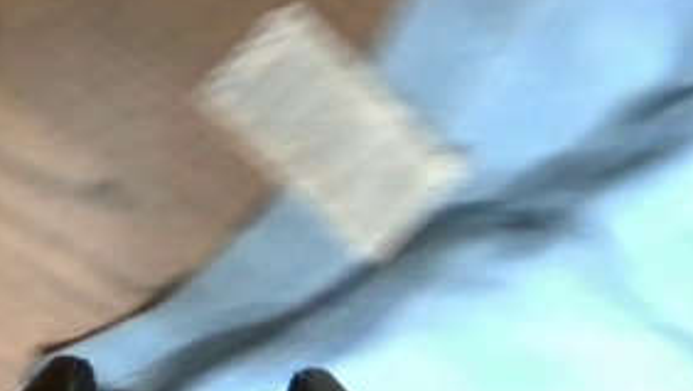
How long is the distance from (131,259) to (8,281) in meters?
0.031

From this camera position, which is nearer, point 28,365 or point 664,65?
point 664,65

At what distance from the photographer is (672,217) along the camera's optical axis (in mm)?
169

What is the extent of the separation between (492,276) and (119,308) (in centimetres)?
8.1

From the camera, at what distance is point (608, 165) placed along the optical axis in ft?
0.536

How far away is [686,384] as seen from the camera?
18.6cm

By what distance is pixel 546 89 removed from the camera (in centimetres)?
15.6

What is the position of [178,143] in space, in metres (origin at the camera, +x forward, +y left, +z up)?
(0.161, 0.035, 0.010)

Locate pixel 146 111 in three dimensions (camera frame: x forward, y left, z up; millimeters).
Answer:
(157, 41, 17)

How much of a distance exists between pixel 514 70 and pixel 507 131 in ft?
0.040

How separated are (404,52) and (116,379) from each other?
0.102 metres

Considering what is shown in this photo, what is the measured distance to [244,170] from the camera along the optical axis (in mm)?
163

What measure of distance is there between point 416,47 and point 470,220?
38mm

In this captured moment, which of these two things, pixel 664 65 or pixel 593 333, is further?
pixel 593 333

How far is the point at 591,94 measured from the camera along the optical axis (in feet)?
0.515

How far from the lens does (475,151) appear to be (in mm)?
162

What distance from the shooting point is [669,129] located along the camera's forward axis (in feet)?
0.525

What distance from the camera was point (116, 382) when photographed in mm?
188

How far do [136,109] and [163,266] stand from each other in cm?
3.7

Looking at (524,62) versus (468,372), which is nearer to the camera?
(524,62)

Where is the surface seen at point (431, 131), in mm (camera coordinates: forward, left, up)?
(160, -16, 13)
